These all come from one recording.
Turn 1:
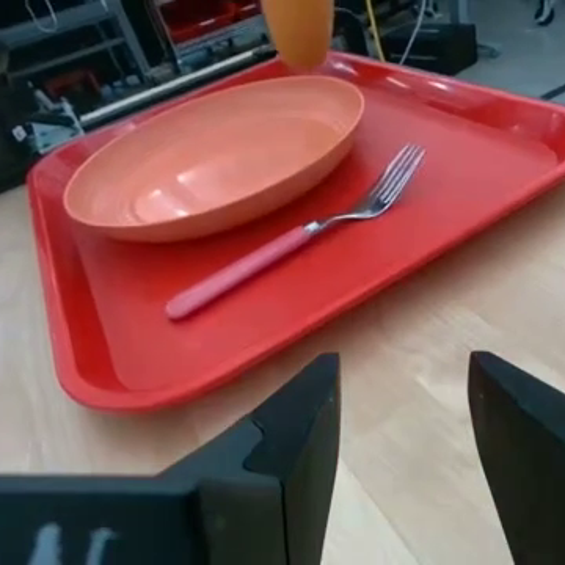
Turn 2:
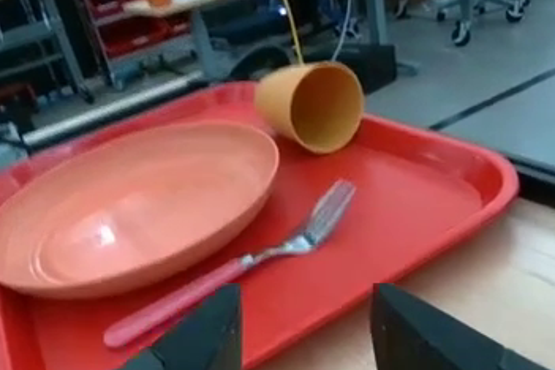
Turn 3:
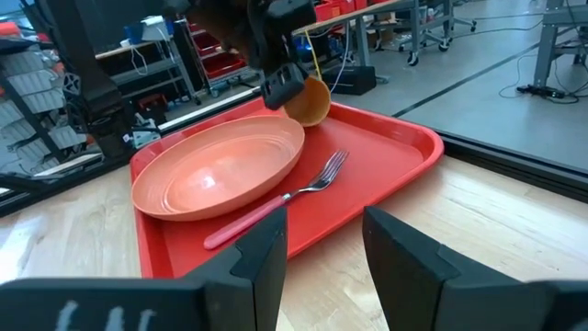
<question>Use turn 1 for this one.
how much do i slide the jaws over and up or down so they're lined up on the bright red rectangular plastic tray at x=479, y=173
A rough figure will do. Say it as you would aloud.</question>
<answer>right seven centimetres, up one centimetre</answer>
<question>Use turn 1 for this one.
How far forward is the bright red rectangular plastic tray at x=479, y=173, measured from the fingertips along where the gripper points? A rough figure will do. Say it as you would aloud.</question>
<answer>twenty-six centimetres</answer>
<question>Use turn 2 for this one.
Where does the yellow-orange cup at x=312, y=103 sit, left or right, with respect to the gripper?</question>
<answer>right</answer>
